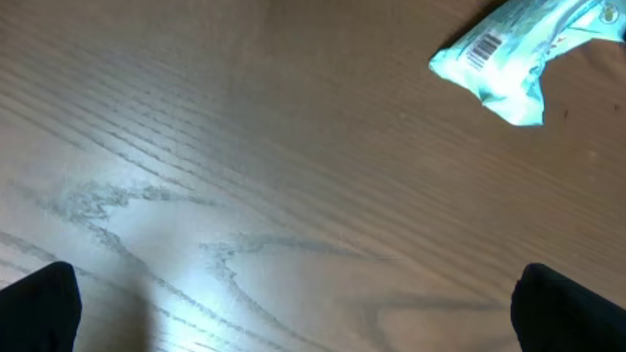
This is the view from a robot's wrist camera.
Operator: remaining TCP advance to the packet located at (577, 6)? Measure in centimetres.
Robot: Still 19.4cm.
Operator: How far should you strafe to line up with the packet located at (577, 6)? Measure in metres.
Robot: About 0.159m to the right, I think.
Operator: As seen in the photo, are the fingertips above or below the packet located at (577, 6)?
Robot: In the photo, the fingertips are below the packet located at (577, 6).
